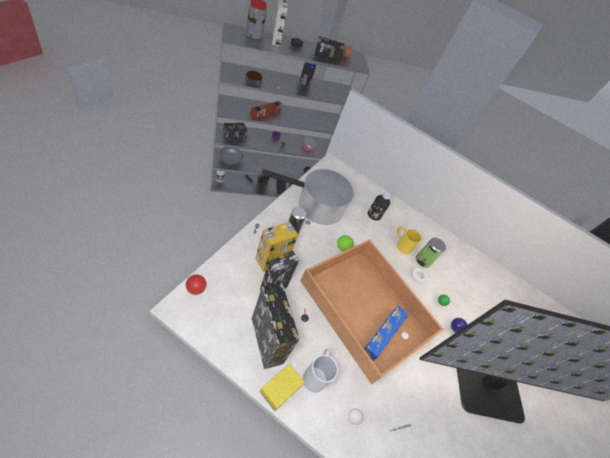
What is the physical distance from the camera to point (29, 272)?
1.856 metres

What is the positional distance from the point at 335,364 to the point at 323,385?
0.064 m

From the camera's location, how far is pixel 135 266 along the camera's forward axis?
201.7cm

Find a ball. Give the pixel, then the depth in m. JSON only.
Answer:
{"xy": [355, 416], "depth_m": 1.022}

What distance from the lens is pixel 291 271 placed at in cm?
115.9

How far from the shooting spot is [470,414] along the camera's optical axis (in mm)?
1149

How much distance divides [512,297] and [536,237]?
0.255m

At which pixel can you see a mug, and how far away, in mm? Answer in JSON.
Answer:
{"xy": [405, 243], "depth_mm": 1442}

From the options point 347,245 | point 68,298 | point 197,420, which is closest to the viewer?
point 347,245

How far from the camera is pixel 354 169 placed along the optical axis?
5.630ft

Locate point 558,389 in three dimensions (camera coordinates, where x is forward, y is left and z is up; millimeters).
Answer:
(1124, -770, -488)

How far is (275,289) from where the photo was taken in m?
1.003

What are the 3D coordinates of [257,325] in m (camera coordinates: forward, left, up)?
(1.094, 0.141, -0.285)

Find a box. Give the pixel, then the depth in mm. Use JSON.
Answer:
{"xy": [280, 270], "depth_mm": 1097}

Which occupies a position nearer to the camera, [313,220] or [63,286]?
[313,220]

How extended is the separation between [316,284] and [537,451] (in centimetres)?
84.3

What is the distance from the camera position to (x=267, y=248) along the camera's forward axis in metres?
1.178

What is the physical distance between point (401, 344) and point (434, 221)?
634mm

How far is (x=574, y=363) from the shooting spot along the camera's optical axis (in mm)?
975

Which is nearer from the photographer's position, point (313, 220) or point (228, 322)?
point (228, 322)
